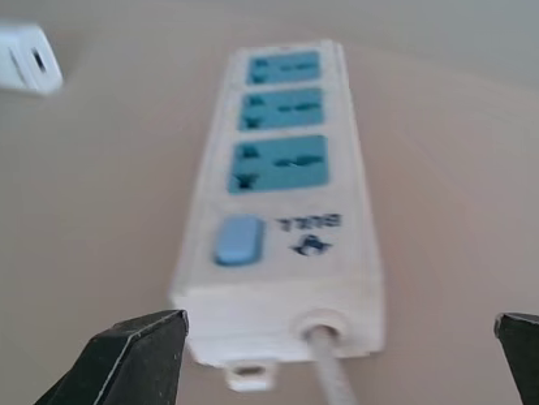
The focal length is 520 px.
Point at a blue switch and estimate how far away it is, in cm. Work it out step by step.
Pixel: (236, 240)
Edges: (216, 240), (262, 240)
Apparent span = 262 - 216 = 46 px
Real span ≈ 1.5 cm
Depth = focal length * real span / apparent span = 520 * 1.5 / 46 = 17.0 cm
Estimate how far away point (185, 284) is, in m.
0.158
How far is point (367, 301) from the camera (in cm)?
16.1
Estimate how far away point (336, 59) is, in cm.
27.0
